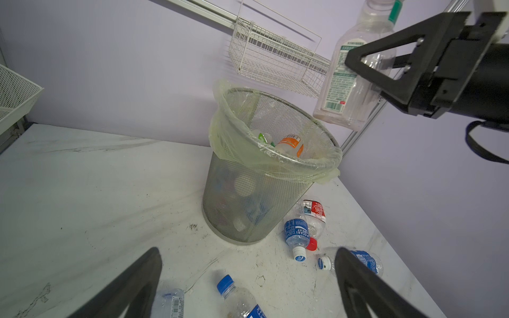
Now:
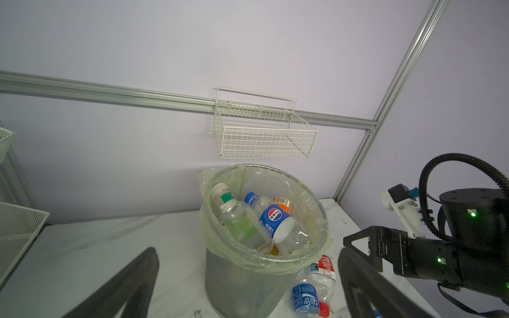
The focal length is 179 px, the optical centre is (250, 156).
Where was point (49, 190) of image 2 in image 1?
[39, 83]
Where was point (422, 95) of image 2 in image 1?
hidden
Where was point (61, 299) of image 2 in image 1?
[53, 189]
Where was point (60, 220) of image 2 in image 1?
[49, 123]
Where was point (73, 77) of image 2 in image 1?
out of view
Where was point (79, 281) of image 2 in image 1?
[71, 178]
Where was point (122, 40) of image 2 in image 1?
out of view
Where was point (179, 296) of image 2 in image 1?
[175, 210]
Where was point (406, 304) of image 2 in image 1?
on the gripper
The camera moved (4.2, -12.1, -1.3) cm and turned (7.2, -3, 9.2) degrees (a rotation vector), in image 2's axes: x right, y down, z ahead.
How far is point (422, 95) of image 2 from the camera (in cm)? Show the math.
Same point in image 1: hidden, so can't triangulate
Depth ≈ 63.9 cm
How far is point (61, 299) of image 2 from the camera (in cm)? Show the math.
Same point in image 1: (53, 189)
Lens distortion: small, but non-square pixels can throw off triangulation
Depth ≈ 40.2 cm
